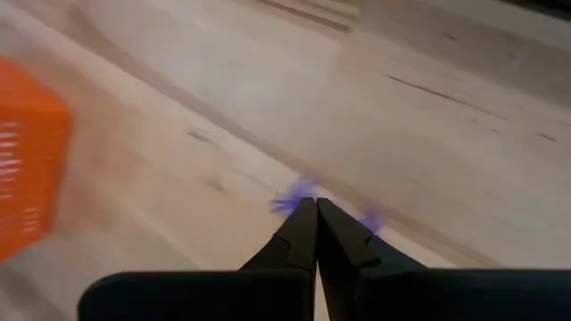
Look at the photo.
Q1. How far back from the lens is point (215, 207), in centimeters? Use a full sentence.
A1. The range from the camera to point (215, 207) is 17 cm.

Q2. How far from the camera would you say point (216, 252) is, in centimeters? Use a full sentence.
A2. The estimated depth of point (216, 252) from the camera is 17 cm.

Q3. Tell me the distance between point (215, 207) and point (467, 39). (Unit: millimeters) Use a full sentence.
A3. The 3D distance between point (215, 207) and point (467, 39) comes to 144 mm.

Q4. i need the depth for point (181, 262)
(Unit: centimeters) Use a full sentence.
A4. Point (181, 262) appears at a camera distance of 19 cm.

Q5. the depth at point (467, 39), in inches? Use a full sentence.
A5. From the viewpoint of this photo, point (467, 39) is 4 in away.

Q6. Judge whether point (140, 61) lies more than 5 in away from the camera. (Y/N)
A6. Y

